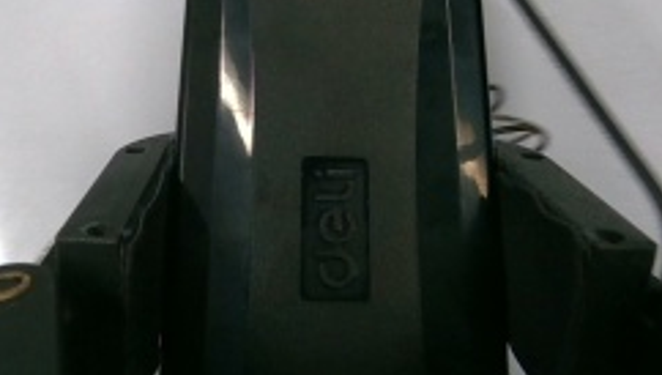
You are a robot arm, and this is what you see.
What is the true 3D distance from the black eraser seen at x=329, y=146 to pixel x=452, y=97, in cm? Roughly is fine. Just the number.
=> 2
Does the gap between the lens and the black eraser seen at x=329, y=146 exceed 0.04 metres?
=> yes
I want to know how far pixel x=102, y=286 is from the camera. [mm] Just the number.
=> 63
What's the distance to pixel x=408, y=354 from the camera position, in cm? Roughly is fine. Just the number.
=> 8
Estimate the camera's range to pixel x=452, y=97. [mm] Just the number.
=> 85
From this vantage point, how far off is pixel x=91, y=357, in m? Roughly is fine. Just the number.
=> 0.07
